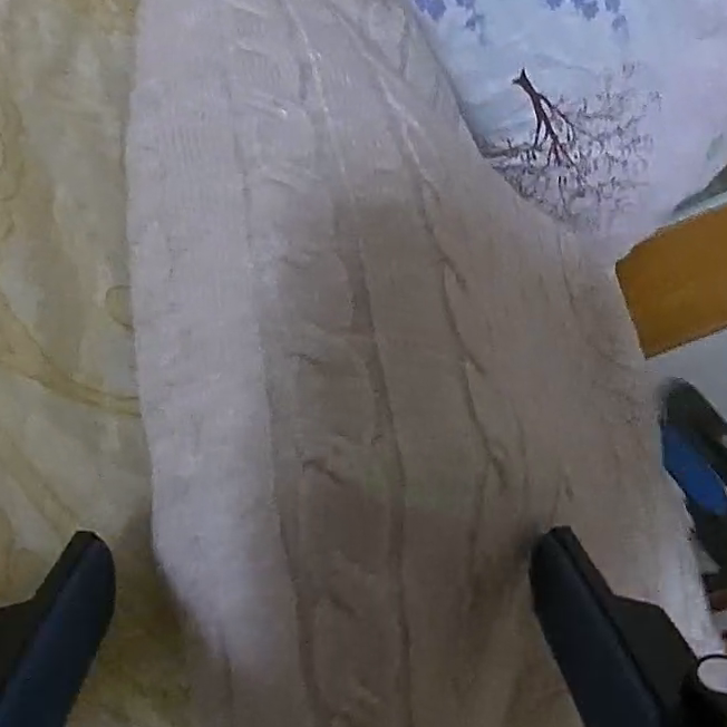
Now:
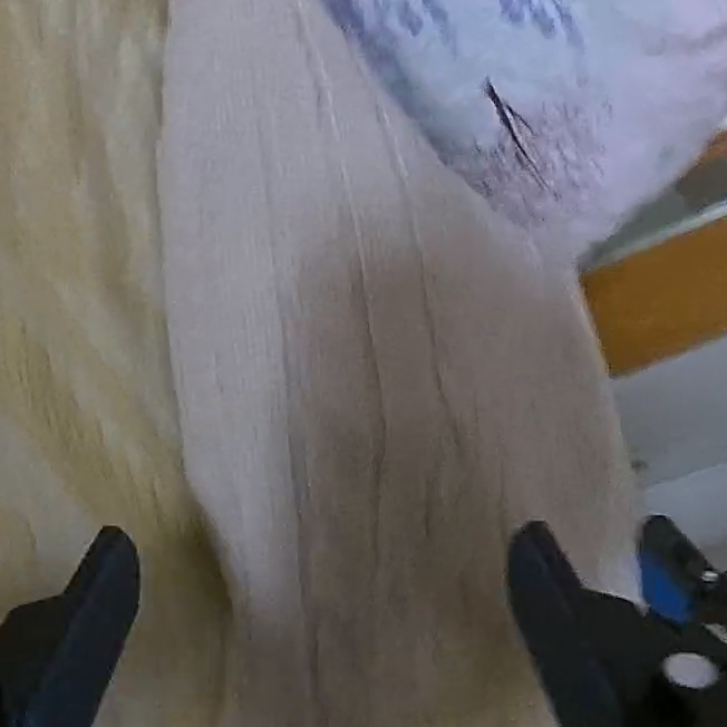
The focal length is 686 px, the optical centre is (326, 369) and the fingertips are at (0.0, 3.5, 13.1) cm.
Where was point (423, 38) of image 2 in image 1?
[446, 24]
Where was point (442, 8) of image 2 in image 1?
out of view
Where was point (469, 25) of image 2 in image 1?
[500, 7]
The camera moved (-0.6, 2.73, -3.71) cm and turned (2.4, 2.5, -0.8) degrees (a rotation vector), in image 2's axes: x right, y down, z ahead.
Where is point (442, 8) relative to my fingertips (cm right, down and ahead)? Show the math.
Match in image 1: out of view, so can't triangulate
Depth by eye ~ 26.8 cm
Right of the camera ~ 5.1 cm
Down from the camera ~ -15.9 cm
From the fingertips = (right, down, depth) - fingertips = (5.1, -15.9, 26.8) - (0.0, 3.5, 13.1) = (5.1, -19.4, 13.7) cm
Would closing now pinch that exact spot? no
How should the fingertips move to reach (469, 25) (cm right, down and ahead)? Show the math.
Match in image 1: (500, 7)
Lens distortion: noticeable, but triangulation still works here
Corrected for the turn = (500, 7) rotated by (-2.4, -2.5, 0.8) degrees = (470, 49)
Disparity in y = 49 - 25 = 24 px
Pixels from centre = 49 - 369 = -320 px
Depth = (focal length * move down - pixels from centre * move ahead) / disparity = (686 * 2.73 - (-320) * (-3.71)) / 24 = (1872.78 - 1187.2) / 24 = 685.58 / 24 = 28.6 cm
Right of the camera ~ 6.7 cm
Down from the camera ~ -16.1 cm
From the fingertips = (right, down, depth) - fingertips = (6.7, -16.1, 28.6) - (0.0, 3.5, 13.1) = (6.7, -19.6, 15.5) cm
Would closing now pinch that exact spot? no
